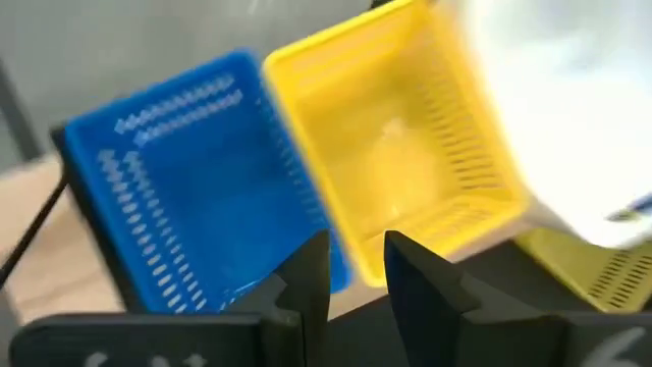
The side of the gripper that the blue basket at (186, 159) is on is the left.
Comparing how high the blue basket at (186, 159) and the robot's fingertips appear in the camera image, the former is higher.
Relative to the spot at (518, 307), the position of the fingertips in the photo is higher.
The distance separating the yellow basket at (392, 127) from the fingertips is 18.1 cm.
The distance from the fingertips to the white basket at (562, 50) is 27.7 cm.
